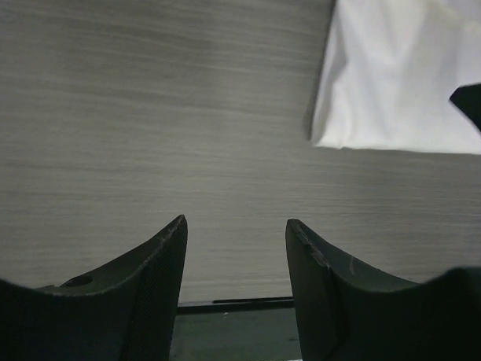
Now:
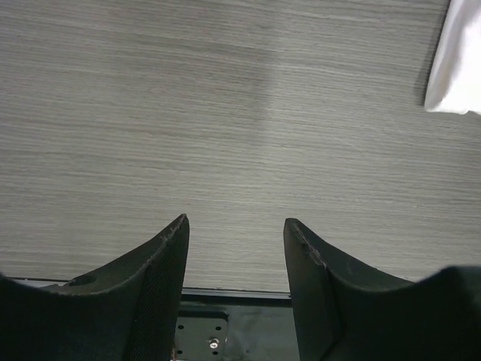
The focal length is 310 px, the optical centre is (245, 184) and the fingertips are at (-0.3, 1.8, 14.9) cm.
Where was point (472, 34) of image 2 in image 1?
[340, 88]
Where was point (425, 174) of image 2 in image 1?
[318, 194]
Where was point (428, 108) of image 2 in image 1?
[313, 143]
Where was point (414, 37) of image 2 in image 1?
[298, 86]
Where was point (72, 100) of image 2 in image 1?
out of view
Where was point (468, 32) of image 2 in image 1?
[337, 86]
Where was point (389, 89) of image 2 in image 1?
[281, 127]
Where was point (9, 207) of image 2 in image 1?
out of view
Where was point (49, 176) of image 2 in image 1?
out of view
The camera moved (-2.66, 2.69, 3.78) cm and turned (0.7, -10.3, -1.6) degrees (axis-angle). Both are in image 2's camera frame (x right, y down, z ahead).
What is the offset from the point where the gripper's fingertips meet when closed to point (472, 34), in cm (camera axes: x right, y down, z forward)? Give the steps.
In image 1: (340, 88)
Lens distortion: small
Without the rotation = (340, 88) rotated by (-0.7, 10.3, 1.6) degrees = (408, 89)
Shift in x = 408 - 472 = -64 px
Pixels from centre = 408 - 245 = 163 px
Depth = (focal length * move right - pixels from centre * move ahead) / shift = (310 * (-2.66) - 163 * 3.78) / (-64) = (-824.6 - 616.14) / (-64) = -1440.74 / (-64) = 22.5 cm
Right of the camera ≈ 16.7 cm
Down from the camera ≈ -11.0 cm
Offset = (right, down, depth) - fingertips = (16.7, -11.0, 22.5) - (-0.3, 1.8, 14.9) = (17.0, -12.8, 7.6) cm
Between the fingers? no
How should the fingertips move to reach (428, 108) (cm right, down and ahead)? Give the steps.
In image 1: (313, 143)
Lens distortion: small
Without the rotation = (313, 143) rotated by (-0.7, 10.3, 1.6) degrees = (375, 147)
Shift in x = 375 - 428 = -53 px
Pixels from centre = 375 - 245 = 130 px
Depth = (focal length * move right - pixels from centre * move ahead) / shift = (310 * (-2.66) - 130 * 3.78) / (-53) = (-824.6 - 491.4) / (-53) = -1316 / (-53) = 24.8 cm
Right of the camera ≈ 14.8 cm
Down from the camera ≈ -6.2 cm
Offset = (right, down, depth) - fingertips = (14.8, -6.2, 24.8) - (-0.3, 1.8, 14.9) = (15.1, -8.0, 9.9) cm
Between the fingers? no
